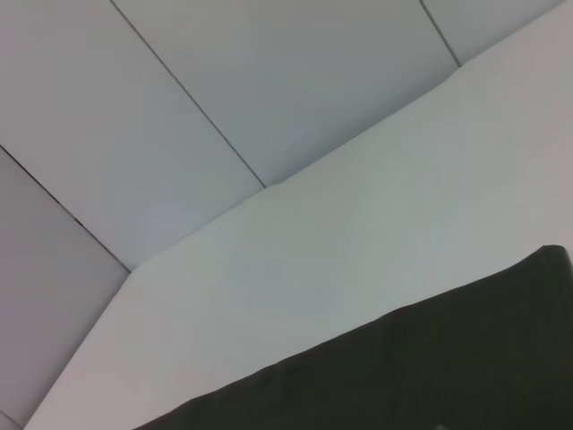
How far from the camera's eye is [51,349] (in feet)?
3.232

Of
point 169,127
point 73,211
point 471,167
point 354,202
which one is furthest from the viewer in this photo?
point 73,211

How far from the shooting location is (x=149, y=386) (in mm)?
685

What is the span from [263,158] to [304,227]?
0.258m

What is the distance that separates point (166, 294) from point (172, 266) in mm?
105

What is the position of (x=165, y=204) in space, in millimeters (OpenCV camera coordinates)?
(-250, -23, 1069)

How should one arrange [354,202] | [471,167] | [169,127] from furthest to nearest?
[169,127] → [354,202] → [471,167]

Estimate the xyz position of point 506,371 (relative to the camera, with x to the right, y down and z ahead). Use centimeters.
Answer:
(13.5, 9.8, 34.5)

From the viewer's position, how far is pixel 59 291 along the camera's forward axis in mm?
1043

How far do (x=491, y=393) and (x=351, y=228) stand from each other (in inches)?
12.86

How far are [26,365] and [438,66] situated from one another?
0.835 meters

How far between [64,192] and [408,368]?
0.900 meters

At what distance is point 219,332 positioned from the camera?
0.669m

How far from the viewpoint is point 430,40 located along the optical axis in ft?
2.613

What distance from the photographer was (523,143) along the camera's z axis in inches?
21.36

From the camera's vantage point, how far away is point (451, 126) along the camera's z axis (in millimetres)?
686

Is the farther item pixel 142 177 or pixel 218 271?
pixel 142 177

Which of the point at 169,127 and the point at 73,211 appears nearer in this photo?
the point at 169,127

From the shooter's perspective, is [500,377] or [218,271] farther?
[218,271]

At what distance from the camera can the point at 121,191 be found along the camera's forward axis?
1.072 meters

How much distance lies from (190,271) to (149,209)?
0.220 m

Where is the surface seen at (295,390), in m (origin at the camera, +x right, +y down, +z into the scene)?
(0.003, 0.152, 0.477)

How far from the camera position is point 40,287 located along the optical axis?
40.10 inches
